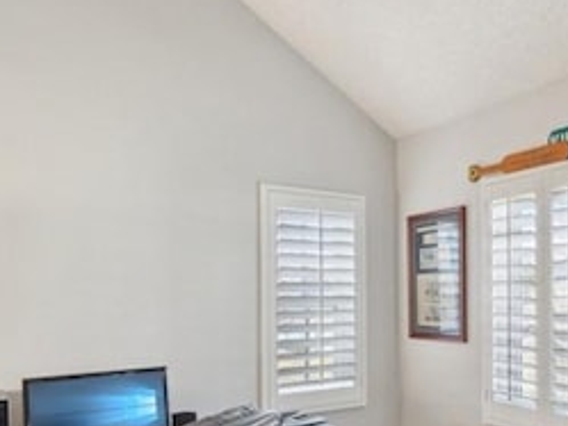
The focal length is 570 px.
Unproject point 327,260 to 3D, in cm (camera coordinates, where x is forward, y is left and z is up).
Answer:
(323, -27, -29)

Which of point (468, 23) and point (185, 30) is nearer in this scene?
point (468, 23)

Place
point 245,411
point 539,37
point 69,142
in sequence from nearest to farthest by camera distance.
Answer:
1. point 245,411
2. point 539,37
3. point 69,142

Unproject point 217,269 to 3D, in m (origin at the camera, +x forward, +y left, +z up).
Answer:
(3.02, 0.30, -0.31)

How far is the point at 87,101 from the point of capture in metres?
2.90

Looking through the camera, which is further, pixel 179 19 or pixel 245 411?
pixel 179 19

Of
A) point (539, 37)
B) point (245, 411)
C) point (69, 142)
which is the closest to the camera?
point (245, 411)

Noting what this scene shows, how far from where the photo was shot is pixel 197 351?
292 cm

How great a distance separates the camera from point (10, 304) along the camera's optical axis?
2.65 metres

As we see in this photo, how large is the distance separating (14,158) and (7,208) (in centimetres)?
22

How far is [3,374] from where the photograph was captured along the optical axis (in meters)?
2.60

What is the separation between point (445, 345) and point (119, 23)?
7.40ft

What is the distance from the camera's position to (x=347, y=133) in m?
3.41

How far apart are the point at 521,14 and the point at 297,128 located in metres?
1.38

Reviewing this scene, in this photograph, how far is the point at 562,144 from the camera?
2355mm

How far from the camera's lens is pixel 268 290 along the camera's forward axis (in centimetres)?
307

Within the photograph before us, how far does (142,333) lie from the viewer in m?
2.84

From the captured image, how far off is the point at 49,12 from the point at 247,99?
91cm

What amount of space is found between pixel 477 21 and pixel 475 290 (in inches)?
50.2

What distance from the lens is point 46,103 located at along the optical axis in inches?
111

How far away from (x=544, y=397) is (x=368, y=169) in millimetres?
1690

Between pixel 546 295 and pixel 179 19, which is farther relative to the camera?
pixel 179 19

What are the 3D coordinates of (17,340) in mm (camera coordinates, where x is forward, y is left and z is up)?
(2635, 1085, -568)
